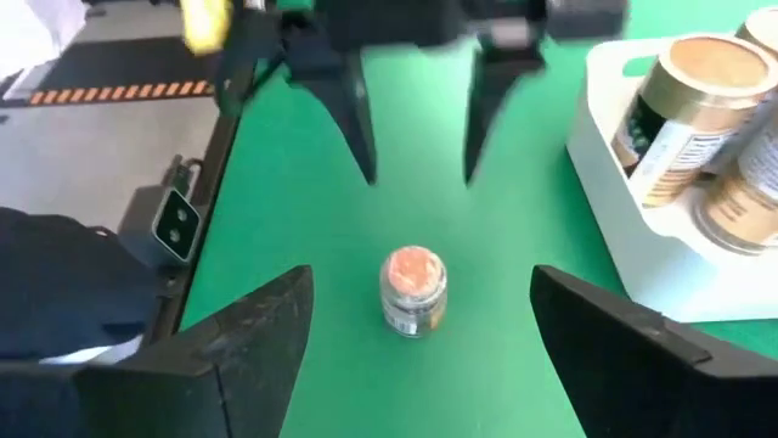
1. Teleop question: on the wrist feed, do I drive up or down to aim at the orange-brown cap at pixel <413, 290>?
down
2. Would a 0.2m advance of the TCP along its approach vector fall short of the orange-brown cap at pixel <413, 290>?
no
